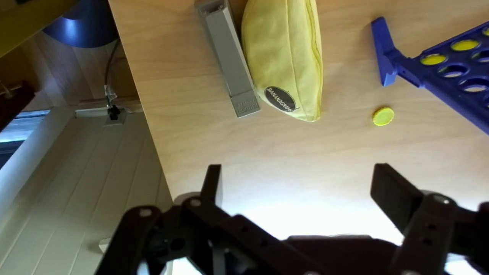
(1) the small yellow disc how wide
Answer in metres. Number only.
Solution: 0.034
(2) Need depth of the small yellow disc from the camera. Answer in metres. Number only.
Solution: 0.436
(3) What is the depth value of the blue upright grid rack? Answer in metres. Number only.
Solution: 0.349
